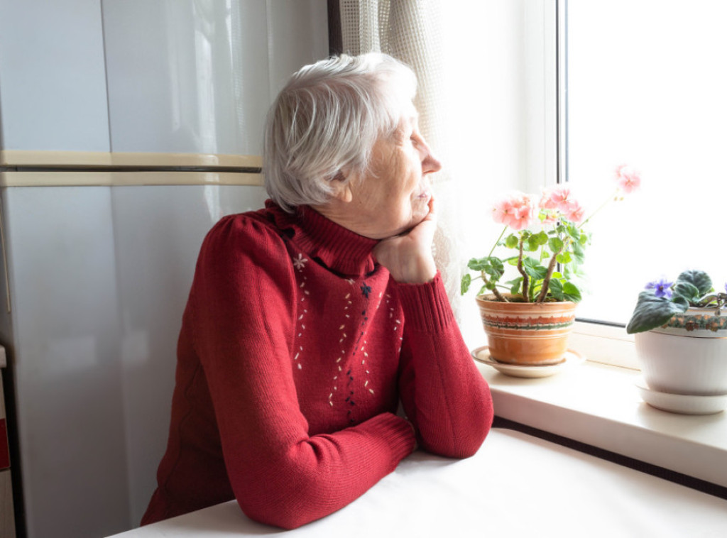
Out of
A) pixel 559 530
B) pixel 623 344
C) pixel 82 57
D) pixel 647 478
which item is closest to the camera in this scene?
pixel 559 530

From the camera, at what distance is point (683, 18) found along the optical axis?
1303 mm

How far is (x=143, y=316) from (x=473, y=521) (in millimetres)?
809

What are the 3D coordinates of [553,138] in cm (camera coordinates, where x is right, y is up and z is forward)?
(50, 34, 158)

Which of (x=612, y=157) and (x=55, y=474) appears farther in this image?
(x=612, y=157)

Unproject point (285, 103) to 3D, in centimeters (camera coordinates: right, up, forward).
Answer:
(-14, 29, 105)

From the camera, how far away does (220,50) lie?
4.31ft

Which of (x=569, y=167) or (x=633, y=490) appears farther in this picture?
(x=569, y=167)

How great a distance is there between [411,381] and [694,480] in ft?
1.73

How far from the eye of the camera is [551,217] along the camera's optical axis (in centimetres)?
129

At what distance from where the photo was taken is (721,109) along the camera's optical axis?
4.14 ft

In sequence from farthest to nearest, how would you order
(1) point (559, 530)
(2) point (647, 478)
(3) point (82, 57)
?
(3) point (82, 57), (2) point (647, 478), (1) point (559, 530)

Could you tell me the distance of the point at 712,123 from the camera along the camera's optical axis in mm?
1280

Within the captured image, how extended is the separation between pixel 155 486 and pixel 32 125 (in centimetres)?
80

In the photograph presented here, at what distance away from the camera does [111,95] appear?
122 centimetres

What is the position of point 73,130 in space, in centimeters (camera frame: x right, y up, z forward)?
(-57, 28, 119)

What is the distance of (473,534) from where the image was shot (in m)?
0.81

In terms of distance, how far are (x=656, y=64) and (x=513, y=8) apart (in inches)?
16.5

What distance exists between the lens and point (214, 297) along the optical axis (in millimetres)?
938

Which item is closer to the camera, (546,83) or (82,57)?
(82,57)

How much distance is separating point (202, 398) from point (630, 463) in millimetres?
804

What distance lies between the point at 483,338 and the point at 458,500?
0.70m

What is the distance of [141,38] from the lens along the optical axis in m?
1.24
